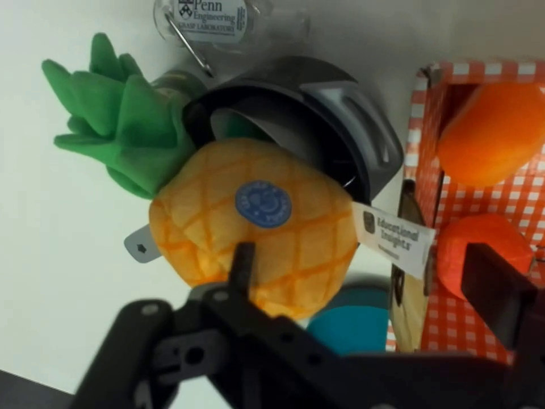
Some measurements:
From the camera's viewpoint, the closer of the pineapple plushy at (x=256, y=230) and the spot at pixel (x=478, y=254) is the spot at pixel (x=478, y=254).
From where the picture was taken, the spot at pixel (x=229, y=283) is about thirteen centimetres away.
The spot at pixel (x=455, y=132) sits twenty-one centimetres from the camera.
Between the spot at pixel (x=325, y=264) and the spot at pixel (x=391, y=156), the one that lies farther from the camera is the spot at pixel (x=391, y=156).
Along the camera's viewing axis, the spot at pixel (x=225, y=234) is seventeen centimetres out.
The spot at pixel (x=45, y=178) sits thirty-eight centimetres from the camera.
